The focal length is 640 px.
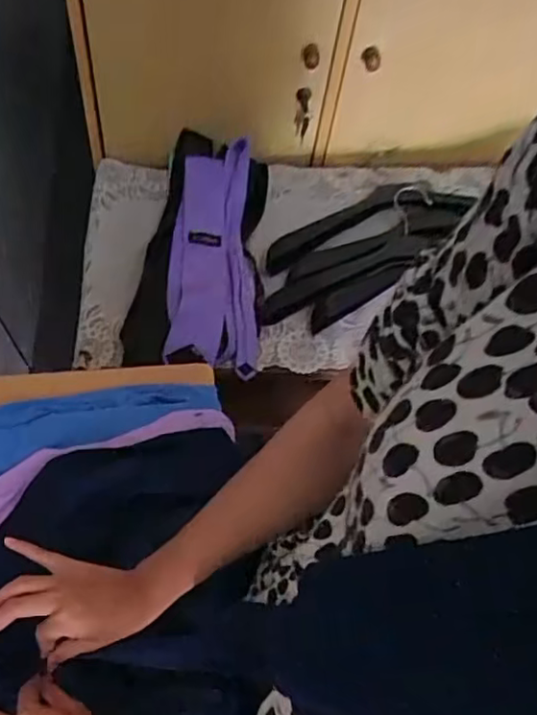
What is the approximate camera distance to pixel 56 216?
1243 mm

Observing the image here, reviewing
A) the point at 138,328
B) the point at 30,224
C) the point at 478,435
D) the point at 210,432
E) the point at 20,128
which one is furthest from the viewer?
the point at 30,224

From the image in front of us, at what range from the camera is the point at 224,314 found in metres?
0.942

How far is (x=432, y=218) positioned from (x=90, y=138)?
0.575m

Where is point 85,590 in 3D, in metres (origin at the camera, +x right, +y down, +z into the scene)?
(-0.151, 0.192, 0.487)

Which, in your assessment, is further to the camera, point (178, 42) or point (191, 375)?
point (178, 42)

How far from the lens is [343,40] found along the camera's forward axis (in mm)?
1003

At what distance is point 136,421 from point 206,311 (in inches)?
9.59

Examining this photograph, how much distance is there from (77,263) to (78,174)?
8.61 inches

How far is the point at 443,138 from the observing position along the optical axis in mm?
1166

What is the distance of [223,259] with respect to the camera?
98.3cm

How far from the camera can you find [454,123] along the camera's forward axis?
1156 mm

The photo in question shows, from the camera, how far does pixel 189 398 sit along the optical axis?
771mm

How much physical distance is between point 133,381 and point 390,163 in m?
0.608

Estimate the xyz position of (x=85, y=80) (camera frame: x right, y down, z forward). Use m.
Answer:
(-0.300, -0.424, 1.100)

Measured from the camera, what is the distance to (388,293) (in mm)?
1017

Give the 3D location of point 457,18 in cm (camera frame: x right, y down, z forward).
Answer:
(23.4, -43.2, 105.3)

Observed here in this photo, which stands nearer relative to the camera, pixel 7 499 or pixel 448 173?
pixel 7 499

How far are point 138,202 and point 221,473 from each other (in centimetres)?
55.3

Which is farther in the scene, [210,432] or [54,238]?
[54,238]

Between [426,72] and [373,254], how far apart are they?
26.1 centimetres

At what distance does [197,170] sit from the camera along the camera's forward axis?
1014mm

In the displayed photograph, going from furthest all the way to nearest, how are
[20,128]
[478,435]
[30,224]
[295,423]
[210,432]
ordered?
[30,224] > [20,128] > [210,432] > [295,423] > [478,435]
